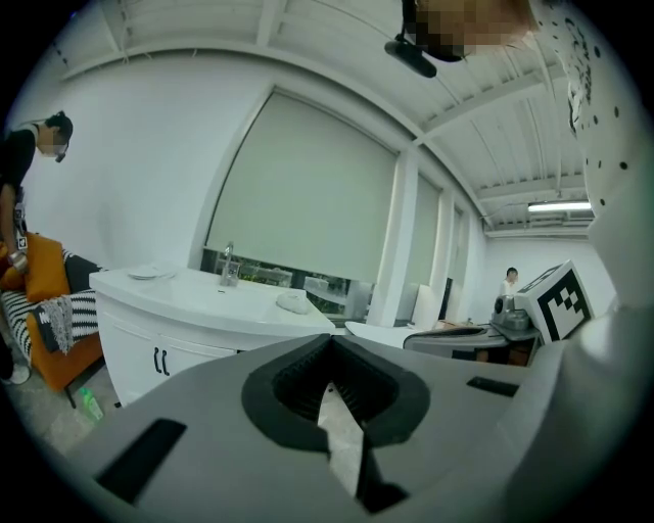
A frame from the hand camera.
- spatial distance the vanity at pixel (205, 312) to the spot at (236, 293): 39 cm
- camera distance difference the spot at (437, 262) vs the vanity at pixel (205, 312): 159 cm
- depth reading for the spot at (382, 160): 152 cm
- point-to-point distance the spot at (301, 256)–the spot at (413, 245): 142 cm
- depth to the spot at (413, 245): 181 cm
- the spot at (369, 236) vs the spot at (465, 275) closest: the spot at (369, 236)
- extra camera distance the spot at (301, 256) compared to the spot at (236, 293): 45 cm
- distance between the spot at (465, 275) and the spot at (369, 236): 224 cm
